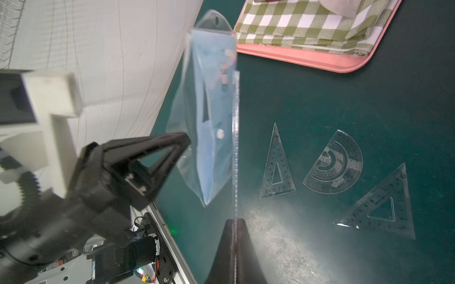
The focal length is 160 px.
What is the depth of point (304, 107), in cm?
29.3
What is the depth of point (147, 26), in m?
0.479
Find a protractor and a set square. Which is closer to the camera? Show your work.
Protractor: at (334, 164), depth ≈ 25.0 cm
Set square: at (276, 167), depth ≈ 30.2 cm
Comparison: 25.0 < 30.2
Closer to the camera: protractor
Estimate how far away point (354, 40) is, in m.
0.255
